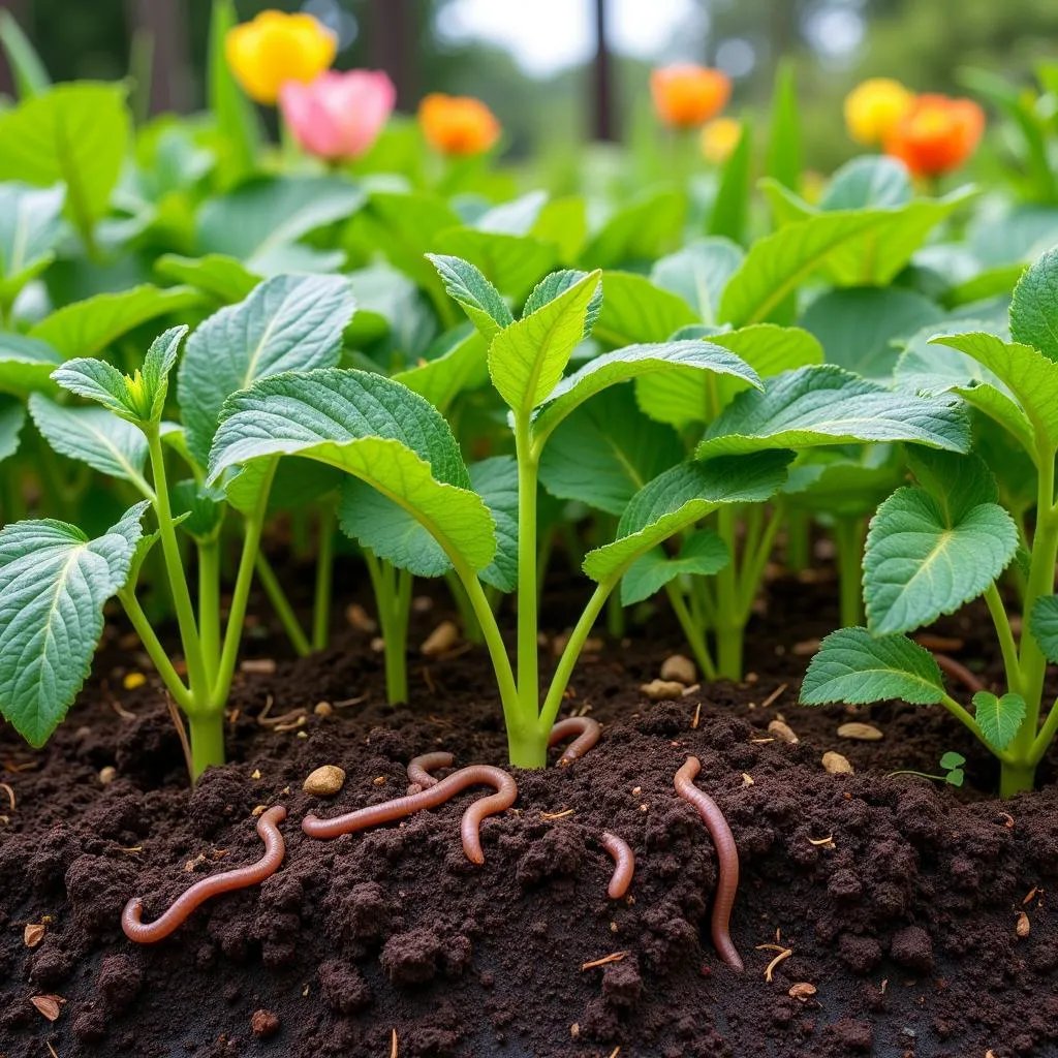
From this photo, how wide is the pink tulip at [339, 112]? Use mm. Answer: Approximately 56 mm.
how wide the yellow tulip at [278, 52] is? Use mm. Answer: I'd say 60 mm.
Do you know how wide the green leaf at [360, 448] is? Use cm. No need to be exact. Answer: roughly 5 cm
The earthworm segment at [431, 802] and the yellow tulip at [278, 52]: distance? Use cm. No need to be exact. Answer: They're about 52 cm apart.
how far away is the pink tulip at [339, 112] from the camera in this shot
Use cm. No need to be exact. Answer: Looks like 87 cm.
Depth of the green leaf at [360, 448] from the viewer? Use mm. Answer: Around 518 mm.
